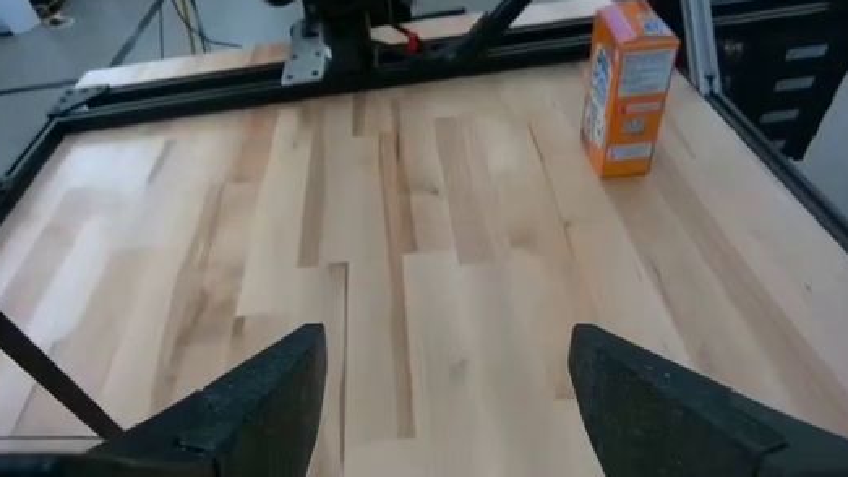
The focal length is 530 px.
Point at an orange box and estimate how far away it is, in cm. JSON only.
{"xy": [633, 38], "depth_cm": 38.0}
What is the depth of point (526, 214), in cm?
44.2
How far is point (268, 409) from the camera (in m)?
0.074
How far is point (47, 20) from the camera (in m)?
3.533
